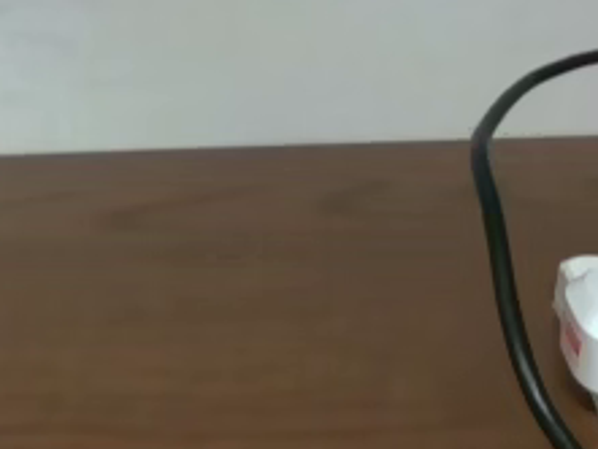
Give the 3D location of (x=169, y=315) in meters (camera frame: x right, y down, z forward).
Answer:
(-0.065, 0.046, 0.441)

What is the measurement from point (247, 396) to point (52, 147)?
12.78 inches

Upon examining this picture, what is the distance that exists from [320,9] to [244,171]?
11.7cm

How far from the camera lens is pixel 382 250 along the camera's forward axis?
0.487 metres

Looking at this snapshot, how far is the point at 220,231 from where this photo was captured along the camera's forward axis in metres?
0.517

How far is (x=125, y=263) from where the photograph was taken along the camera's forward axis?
49.1 cm

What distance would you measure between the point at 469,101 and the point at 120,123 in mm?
244

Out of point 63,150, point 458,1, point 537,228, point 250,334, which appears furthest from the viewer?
point 63,150

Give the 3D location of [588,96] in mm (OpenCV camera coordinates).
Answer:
(196, -86, 604)

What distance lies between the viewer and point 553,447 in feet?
1.077

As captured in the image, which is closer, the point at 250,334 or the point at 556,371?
the point at 556,371

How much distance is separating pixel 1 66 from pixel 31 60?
0.88 inches

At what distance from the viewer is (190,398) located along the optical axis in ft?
1.258

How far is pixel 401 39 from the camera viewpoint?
58.9 cm

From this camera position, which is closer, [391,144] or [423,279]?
[423,279]

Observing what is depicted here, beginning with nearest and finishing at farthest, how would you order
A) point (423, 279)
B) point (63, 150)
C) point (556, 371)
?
point (556, 371) → point (423, 279) → point (63, 150)

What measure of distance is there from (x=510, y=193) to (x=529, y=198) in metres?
0.013

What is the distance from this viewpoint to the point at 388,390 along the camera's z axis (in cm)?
38.0

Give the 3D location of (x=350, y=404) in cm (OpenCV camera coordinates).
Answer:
(2.2, 7.7, 37.4)

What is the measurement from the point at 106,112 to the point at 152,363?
266mm

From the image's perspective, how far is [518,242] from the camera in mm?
484

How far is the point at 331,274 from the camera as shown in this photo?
46.7cm

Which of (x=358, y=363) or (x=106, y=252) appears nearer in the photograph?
(x=358, y=363)
